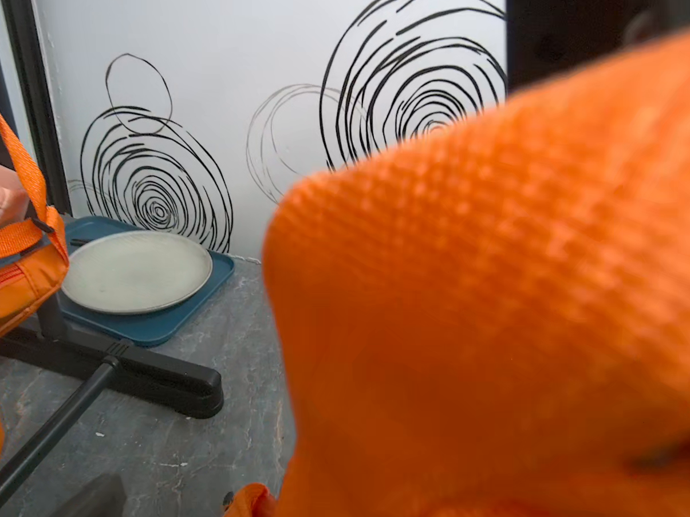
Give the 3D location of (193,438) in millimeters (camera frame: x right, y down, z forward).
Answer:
(-152, 168, 363)

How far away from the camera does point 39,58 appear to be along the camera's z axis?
0.60 metres

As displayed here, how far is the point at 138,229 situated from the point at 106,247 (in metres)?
0.10

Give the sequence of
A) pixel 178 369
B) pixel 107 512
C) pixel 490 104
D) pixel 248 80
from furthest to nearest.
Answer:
pixel 248 80, pixel 490 104, pixel 178 369, pixel 107 512

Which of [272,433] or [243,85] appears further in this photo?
[243,85]

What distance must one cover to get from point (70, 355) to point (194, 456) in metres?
0.17

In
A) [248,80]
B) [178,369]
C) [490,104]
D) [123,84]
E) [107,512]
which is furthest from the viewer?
[123,84]

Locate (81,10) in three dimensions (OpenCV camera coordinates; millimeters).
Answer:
(-411, -362, 569)

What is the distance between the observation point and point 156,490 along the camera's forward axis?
1.031 ft

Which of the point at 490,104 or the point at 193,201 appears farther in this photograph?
the point at 193,201

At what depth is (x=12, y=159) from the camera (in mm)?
239

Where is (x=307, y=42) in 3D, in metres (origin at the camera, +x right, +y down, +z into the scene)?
(-0.055, -0.279, 0.536)

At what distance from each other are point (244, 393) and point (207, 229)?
0.37 m

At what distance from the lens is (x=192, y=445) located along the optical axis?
14.06 inches

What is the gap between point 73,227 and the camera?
623mm

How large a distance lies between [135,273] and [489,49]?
557 mm

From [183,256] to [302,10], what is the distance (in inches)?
14.63

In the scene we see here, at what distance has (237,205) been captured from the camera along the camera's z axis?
66.2 centimetres

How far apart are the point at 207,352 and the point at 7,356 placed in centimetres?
21.6

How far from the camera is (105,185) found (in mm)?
695

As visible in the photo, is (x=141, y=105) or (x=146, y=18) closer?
(x=146, y=18)

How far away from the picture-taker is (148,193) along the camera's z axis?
68.6cm

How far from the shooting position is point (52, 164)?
675mm
